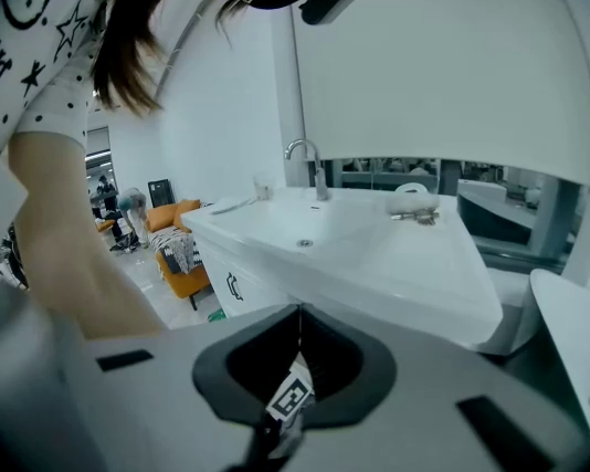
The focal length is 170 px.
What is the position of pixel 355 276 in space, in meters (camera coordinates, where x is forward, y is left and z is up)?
(0.228, -0.085, -0.059)

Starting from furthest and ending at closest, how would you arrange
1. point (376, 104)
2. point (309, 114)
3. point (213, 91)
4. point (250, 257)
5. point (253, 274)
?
point (213, 91)
point (309, 114)
point (376, 104)
point (253, 274)
point (250, 257)

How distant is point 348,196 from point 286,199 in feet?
1.013

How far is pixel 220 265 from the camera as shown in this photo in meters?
0.654

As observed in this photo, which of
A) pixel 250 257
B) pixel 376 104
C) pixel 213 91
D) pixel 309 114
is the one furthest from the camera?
pixel 213 91

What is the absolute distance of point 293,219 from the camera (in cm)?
70.4

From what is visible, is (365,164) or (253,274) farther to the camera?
(365,164)

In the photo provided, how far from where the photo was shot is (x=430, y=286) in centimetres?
20.2

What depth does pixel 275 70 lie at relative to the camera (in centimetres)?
62.2

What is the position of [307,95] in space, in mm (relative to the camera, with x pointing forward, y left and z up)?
(745, -65, 781)

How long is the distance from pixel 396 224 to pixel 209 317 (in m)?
1.204

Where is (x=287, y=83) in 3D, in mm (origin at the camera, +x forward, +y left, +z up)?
(699, 47, 828)

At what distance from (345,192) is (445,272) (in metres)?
0.524

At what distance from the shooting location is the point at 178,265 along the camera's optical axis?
0.981 m

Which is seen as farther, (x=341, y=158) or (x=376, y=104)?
(x=341, y=158)

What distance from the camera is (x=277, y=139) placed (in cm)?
79.2

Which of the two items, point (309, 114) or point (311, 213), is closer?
point (311, 213)

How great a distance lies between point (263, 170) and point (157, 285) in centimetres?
157.2

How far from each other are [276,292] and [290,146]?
1.675ft

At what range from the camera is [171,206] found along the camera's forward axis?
2040mm

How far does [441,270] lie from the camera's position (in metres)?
0.220

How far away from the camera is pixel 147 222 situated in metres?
1.925

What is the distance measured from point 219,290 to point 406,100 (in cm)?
125.5
